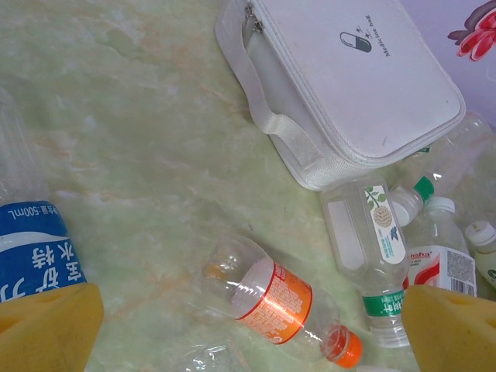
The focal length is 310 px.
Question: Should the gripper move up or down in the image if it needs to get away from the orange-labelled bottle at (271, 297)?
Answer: Up

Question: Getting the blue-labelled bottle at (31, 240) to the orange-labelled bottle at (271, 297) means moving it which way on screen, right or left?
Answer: Right

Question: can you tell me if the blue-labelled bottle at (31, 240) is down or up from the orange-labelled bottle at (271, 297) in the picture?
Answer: Up

